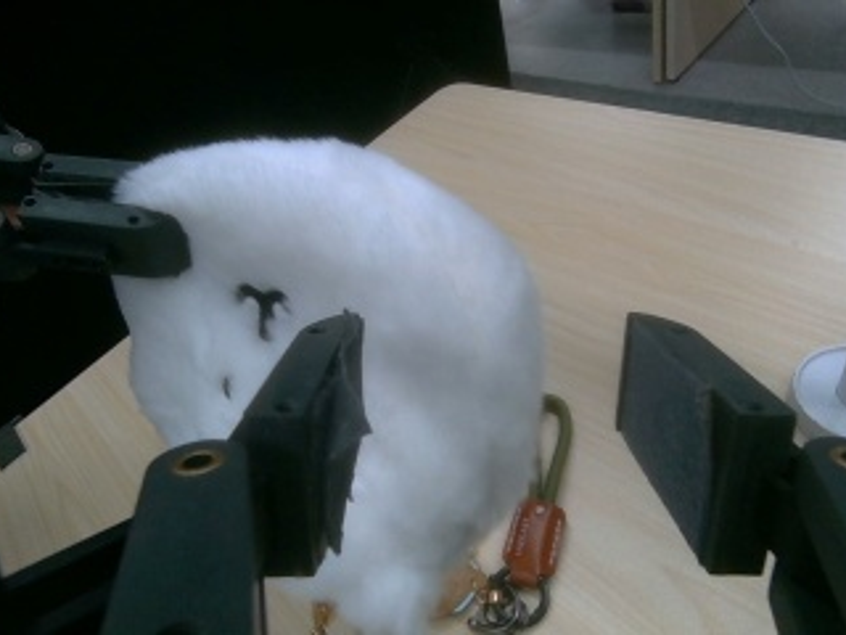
Input: the orange tag at pixel (532, 543), width
Report lengths in centimetres.
Output: My estimate is 2.3 centimeters.
Input: From this vantage point, how far off is the orange tag at pixel (532, 543)? Report lengths in centimetres.
Output: 26.8 centimeters or so.
Input: Please tell me how long the orange tag at pixel (532, 543) is. Report lengths in centimetres.
Output: I'd put the orange tag at pixel (532, 543) at 3.9 centimeters.
Input: depth of the fluffy white plush
Report lengths in centimetres.
Output: I'd say 14.4 centimeters.
